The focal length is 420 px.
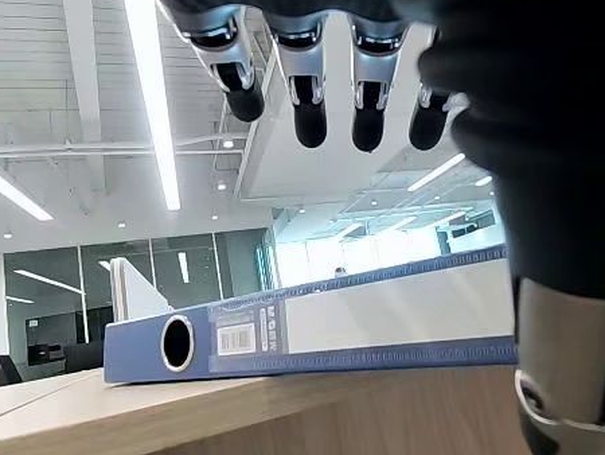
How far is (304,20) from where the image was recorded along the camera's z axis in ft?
0.35

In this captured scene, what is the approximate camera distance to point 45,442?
162 millimetres

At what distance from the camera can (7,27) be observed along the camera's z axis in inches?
107.15

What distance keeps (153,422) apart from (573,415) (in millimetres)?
157

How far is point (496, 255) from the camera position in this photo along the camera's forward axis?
0.13m

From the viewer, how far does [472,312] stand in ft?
0.44

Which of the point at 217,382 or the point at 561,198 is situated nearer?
the point at 561,198

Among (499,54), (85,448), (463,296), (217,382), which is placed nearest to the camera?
(499,54)

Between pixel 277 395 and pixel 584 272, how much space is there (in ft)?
0.51

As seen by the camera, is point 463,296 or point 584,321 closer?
point 584,321

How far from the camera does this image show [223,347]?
0.656 feet

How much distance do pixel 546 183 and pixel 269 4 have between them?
0.217 feet

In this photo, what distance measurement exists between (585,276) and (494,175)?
2.1 centimetres

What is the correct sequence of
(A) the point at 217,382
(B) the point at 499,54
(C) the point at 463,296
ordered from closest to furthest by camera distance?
(B) the point at 499,54
(C) the point at 463,296
(A) the point at 217,382

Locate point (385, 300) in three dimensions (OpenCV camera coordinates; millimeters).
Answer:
(31, 27, 154)

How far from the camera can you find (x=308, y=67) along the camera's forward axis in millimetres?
166

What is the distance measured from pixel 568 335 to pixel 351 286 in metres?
0.10

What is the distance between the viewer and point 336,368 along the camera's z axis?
0.17 meters

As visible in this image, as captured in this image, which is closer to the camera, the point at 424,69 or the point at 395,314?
the point at 424,69

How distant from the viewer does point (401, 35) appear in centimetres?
14.2

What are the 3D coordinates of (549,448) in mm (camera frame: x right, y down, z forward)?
(52, 47, 83)

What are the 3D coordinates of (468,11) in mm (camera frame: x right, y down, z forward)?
(22, -29, 55)

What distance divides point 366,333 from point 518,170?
11.0 cm
